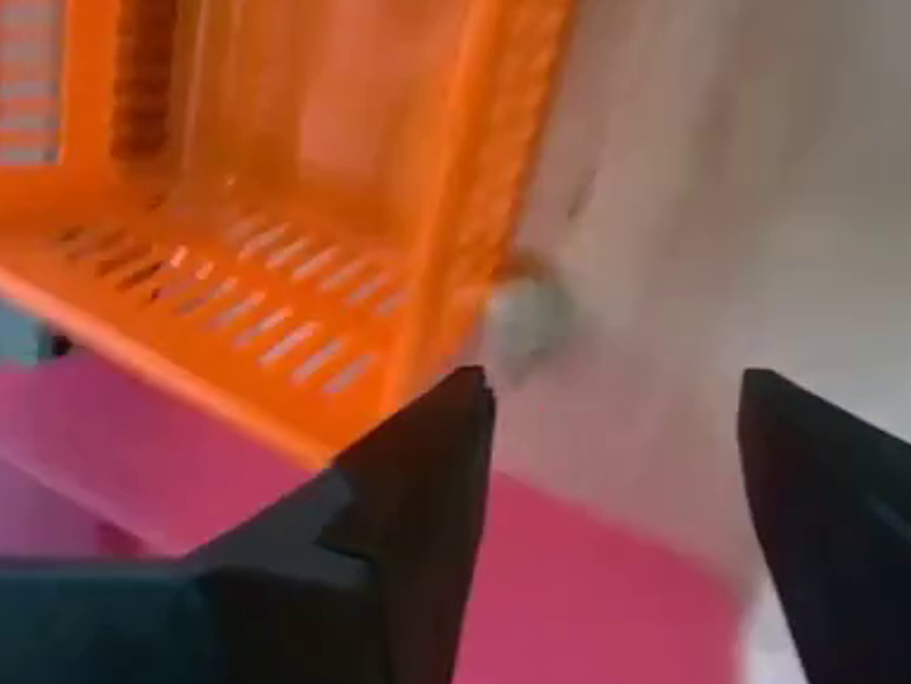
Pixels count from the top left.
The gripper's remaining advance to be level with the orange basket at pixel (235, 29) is 7.9 centimetres.
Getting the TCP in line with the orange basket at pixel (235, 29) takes 8.0 centimetres to the left and 4.9 centimetres up.
